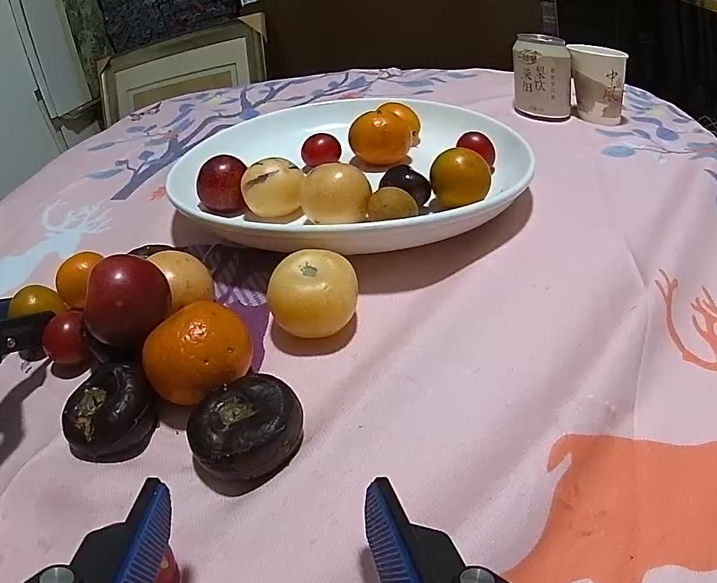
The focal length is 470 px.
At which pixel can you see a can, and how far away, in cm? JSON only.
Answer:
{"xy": [541, 76], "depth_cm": 43.7}

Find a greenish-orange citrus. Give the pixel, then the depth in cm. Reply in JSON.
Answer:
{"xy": [34, 301], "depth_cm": 21.9}

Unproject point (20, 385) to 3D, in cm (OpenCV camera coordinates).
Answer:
(-18.5, 4.6, 20.7)

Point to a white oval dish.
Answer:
(190, 193)

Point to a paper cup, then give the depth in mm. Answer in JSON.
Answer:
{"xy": [600, 84], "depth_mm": 429}

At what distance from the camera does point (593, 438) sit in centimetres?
14.9

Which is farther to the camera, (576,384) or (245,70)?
(245,70)

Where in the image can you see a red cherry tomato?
(164, 582)

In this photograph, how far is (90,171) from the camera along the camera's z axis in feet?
1.557

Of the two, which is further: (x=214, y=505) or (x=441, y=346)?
(x=441, y=346)

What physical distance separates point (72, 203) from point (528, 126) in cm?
46.3

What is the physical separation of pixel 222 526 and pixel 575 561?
0.121 metres

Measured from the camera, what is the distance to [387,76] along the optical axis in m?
0.612

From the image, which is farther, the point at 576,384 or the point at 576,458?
the point at 576,384

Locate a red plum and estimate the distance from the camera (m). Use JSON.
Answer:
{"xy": [126, 289], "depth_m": 0.178}

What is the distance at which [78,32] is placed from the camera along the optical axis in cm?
132.8

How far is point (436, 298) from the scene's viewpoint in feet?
0.756

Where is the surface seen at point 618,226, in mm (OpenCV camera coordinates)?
(171, -48, 273)

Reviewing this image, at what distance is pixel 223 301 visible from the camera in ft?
0.809

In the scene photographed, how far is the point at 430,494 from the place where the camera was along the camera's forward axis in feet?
0.472

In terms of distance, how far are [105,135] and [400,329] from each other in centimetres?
60.5

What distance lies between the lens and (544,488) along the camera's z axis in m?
0.133

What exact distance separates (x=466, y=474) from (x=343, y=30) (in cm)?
139.9
